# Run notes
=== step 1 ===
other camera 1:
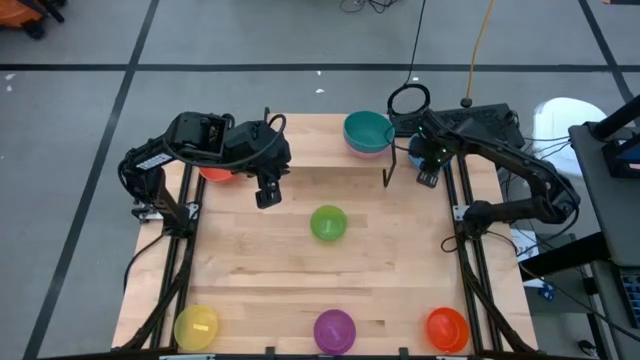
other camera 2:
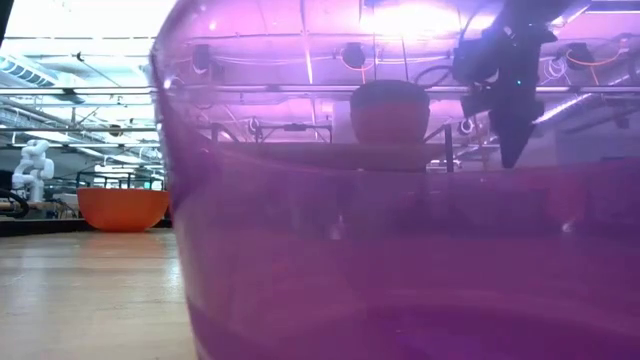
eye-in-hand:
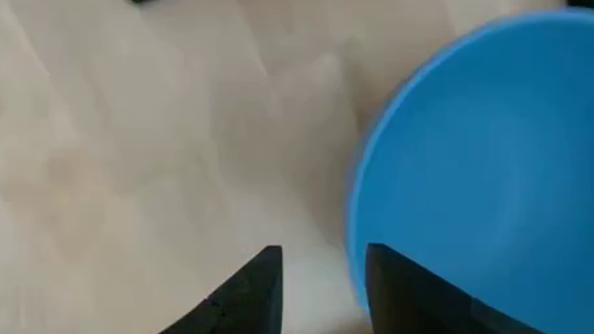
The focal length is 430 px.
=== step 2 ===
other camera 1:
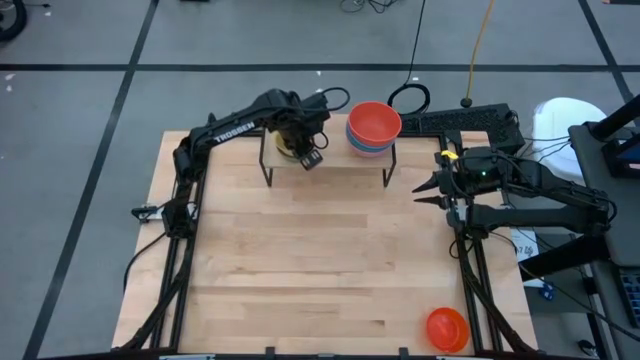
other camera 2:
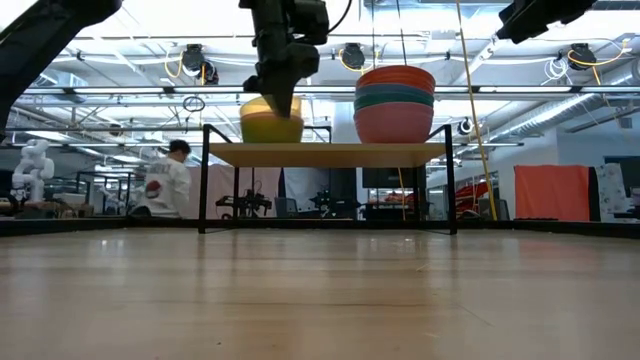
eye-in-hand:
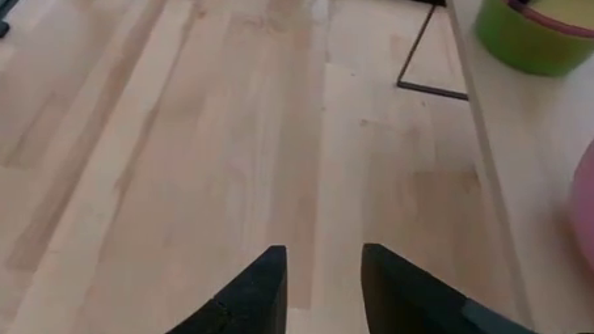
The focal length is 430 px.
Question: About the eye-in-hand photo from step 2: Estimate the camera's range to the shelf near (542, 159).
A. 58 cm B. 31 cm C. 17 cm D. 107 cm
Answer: B

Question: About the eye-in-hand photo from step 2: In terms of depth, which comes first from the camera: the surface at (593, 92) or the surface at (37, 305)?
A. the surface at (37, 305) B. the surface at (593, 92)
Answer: A

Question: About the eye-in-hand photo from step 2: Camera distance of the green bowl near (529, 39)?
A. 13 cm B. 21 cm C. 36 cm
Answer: C

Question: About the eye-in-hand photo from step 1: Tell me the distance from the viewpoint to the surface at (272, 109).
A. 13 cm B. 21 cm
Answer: B

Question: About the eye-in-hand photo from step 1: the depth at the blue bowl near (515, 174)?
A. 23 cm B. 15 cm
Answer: A

